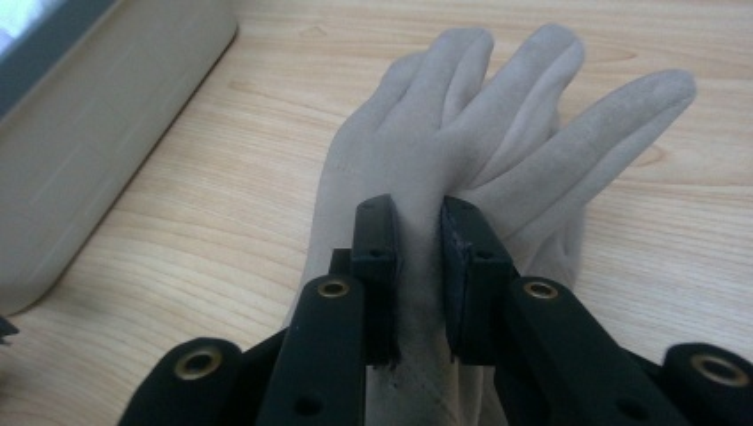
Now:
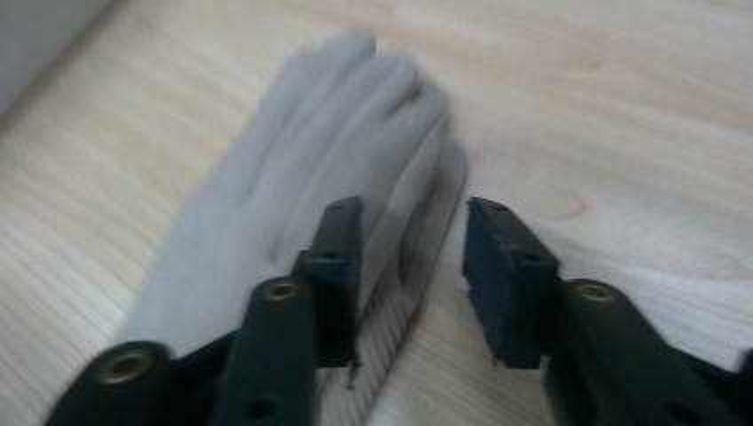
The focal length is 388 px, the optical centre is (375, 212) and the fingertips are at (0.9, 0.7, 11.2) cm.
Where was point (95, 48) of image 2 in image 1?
[196, 112]
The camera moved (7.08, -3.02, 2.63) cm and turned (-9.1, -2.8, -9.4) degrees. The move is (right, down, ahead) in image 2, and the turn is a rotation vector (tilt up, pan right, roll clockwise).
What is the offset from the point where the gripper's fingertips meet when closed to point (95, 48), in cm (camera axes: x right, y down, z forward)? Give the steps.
Match in image 1: (196, 112)
Lens distortion: small
With the camera's turn undone = (196, 112) rotated by (9.1, 2.8, 9.4) degrees = (233, 18)
Parallax in x = 233 - 95 = 138 px
Pixels from centre = 233 - 375 = -142 px
Depth = (focal length * move right - pixels from centre * move ahead) / parallax = (388 * 7.08 - (-142) * 2.63) / 138 = (2747.04 - (-373.46)) / 138 = 3120.5 / 138 = 22.6 cm
Right of the camera ~ -16.6 cm
Down from the camera ~ -9.7 cm
Offset = (right, down, depth) - fingertips = (-16.6, -9.7, 22.6) - (0.9, 0.7, 11.2) = (-17.5, -10.4, 11.4) cm
If I closed now, would that point be between the fingertips? no
